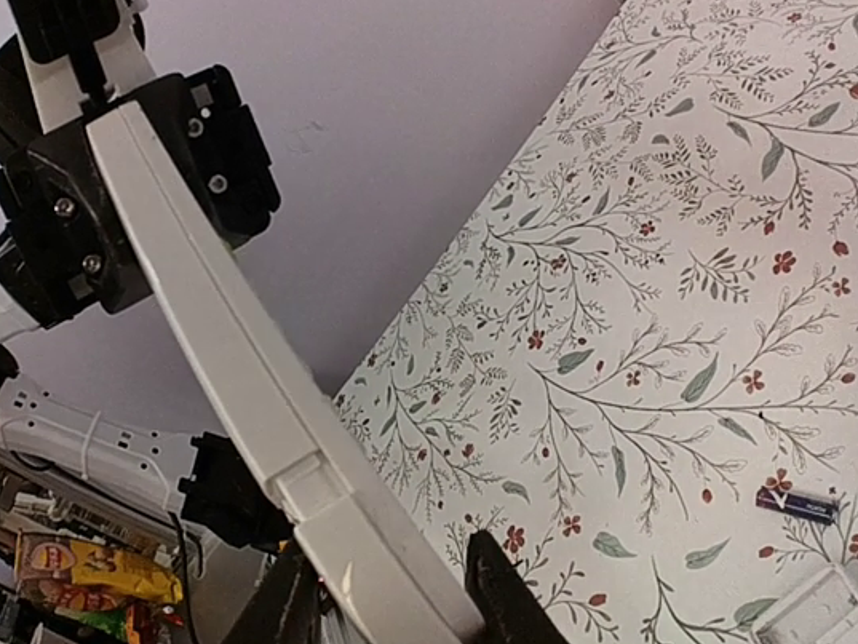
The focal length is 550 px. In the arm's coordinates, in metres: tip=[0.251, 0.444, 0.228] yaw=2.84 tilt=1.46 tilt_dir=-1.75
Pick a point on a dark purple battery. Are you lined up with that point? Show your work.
Dark purple battery: pixel (809, 508)
Going straight down, the gripper lands at: (746, 639)
Offset right in the picture ~ 0.053 m
Offset up in the picture ~ 0.042 m
Picture right, in the arm's axes = (cos(yaw), sin(yaw)) = (cos(2.84), sin(2.84)) = (-0.955, 0.297)
Picture up, in the arm's axes = (-sin(yaw), cos(yaw)) = (-0.297, -0.955)
Move = offset right * picture right + offset up * picture up = 0.053 * (-0.955, 0.297) + 0.042 * (-0.297, -0.955) = (-0.063, -0.024) m
Goal = tip + move = (0.251, 0.444) + (-0.063, -0.024) = (0.188, 0.420) m
Distance to move = sqrt((-0.063)**2 + (-0.024)**2) = 0.067 m
Lined up (within 0.02 m)? 0.067 >= 0.02, so no
